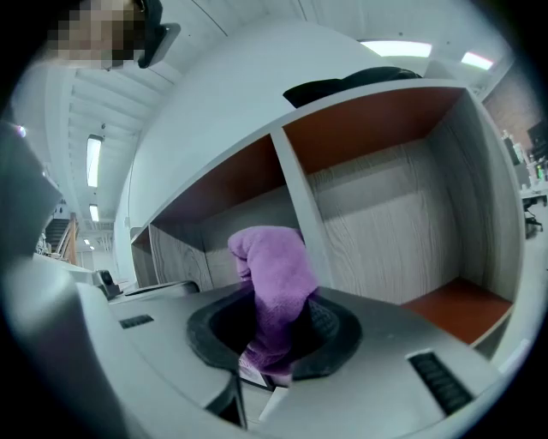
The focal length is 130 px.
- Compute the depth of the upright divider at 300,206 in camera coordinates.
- Depth: 0.093 metres.
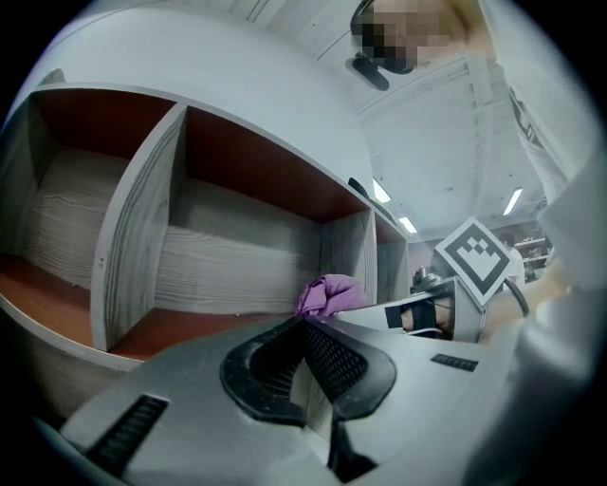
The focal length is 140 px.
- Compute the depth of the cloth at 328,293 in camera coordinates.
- Depth: 0.161 metres.
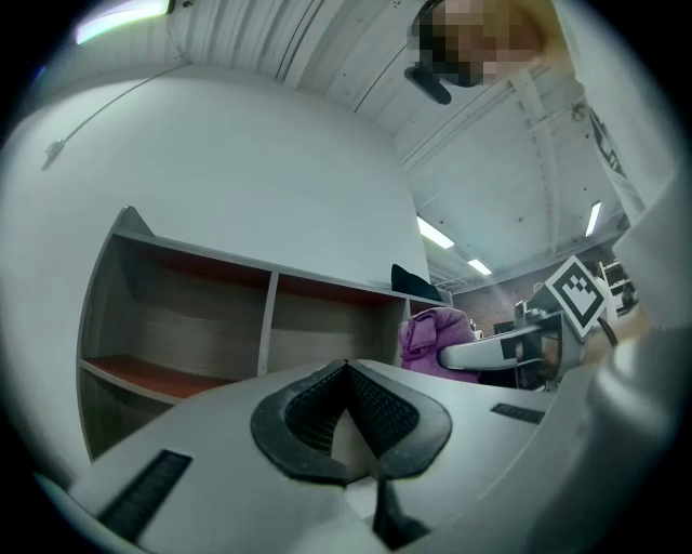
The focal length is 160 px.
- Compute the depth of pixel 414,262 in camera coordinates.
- Depth: 0.699 metres.
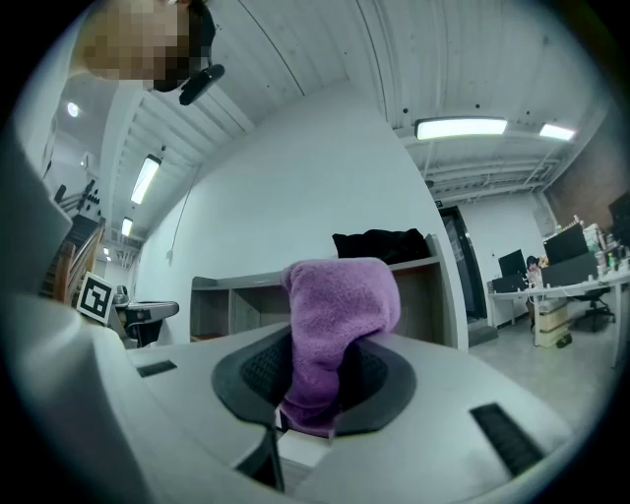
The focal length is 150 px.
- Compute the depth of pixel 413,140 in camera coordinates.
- Depth: 1.306 metres.
